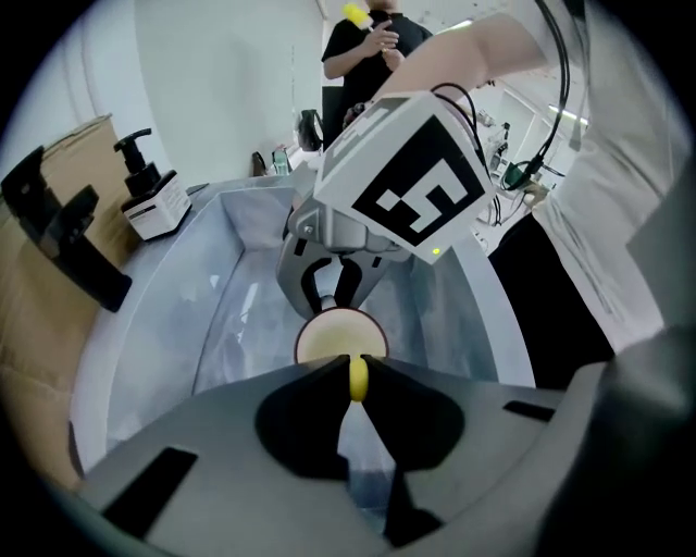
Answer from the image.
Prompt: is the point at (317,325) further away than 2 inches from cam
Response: yes

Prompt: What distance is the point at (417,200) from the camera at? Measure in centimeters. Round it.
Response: 9

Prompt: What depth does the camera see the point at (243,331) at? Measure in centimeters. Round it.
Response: 22

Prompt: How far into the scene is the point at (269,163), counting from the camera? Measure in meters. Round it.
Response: 0.99

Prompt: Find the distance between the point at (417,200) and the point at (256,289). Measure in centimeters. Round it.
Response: 28

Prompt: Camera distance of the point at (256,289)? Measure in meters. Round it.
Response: 0.27

